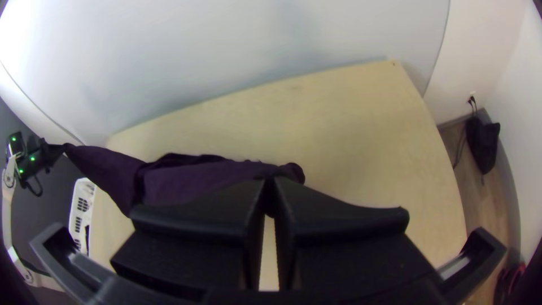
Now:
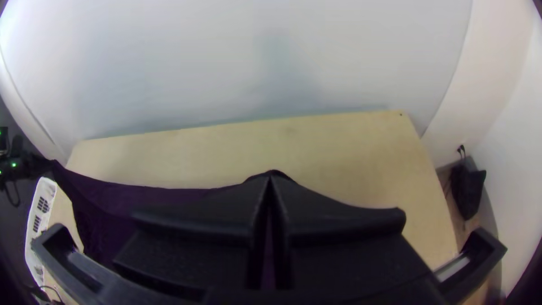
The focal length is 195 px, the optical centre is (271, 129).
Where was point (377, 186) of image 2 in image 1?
[374, 126]
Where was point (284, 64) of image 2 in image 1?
[283, 34]
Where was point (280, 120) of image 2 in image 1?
[287, 81]
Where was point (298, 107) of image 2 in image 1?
[302, 68]
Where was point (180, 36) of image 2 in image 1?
[193, 26]
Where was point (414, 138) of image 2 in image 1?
[408, 84]
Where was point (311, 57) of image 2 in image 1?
[305, 25]
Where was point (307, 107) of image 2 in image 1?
[311, 67]
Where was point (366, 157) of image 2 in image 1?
[363, 103]
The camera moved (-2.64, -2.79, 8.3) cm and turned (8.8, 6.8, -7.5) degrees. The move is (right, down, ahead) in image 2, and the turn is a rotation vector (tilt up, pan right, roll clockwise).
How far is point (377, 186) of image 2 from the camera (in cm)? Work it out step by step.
In image 1: (374, 126)
Lens distortion: too large to triangulate
Depth ≈ 31.1 cm
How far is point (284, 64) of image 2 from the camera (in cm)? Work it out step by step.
In image 1: (283, 34)
Lens distortion: too large to triangulate
Depth ≈ 40.9 cm
